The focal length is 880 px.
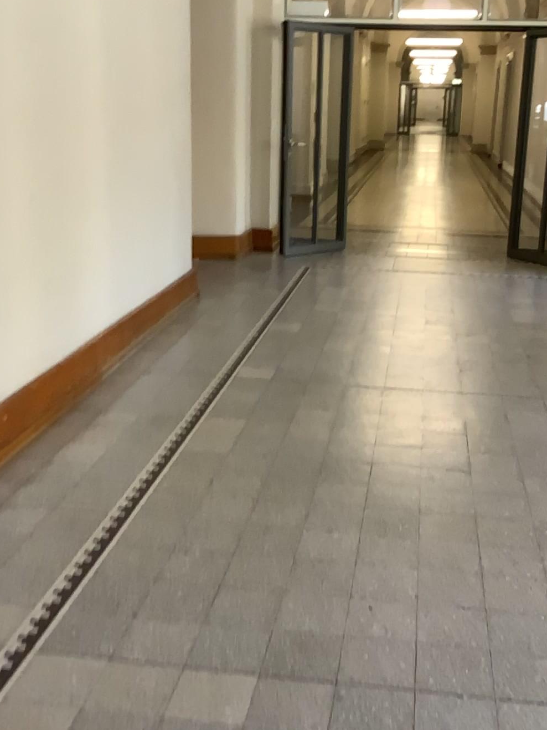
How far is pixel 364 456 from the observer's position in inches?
147

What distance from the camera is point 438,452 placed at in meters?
3.78

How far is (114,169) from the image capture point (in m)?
4.74

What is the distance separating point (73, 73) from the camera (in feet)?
13.4

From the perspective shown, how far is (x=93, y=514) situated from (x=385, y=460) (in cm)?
120

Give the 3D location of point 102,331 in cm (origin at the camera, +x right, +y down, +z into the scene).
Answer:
(-91, -18, 476)

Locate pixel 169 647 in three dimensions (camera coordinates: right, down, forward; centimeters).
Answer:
(-28, 76, 249)

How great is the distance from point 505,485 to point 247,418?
1238 millimetres

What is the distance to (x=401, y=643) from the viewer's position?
2.49 metres

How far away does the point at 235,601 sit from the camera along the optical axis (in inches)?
106

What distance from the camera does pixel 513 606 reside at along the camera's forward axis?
267cm

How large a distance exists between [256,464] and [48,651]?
133 centimetres

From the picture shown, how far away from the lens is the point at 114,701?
89.4 inches

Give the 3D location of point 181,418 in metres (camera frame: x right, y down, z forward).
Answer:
(-0.42, 0.24, 4.11)

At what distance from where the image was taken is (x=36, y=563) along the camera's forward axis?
287 centimetres
